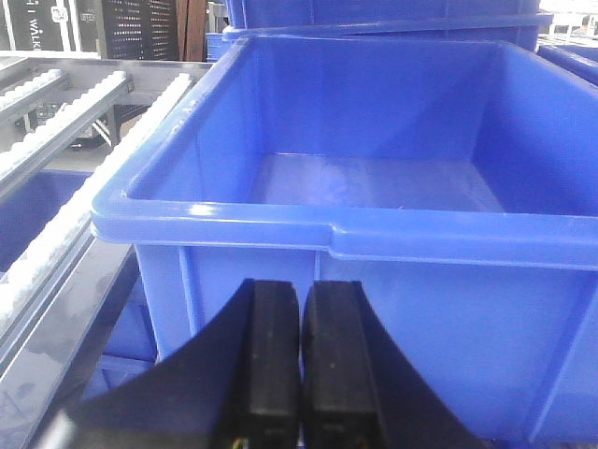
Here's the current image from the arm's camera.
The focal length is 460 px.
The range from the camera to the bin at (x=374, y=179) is 59.7cm.
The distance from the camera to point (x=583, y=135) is 39.9cm.
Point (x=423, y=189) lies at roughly 57.5cm from the camera.
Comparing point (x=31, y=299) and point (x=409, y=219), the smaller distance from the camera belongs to point (x=409, y=219).
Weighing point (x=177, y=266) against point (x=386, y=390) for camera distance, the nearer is point (x=386, y=390).
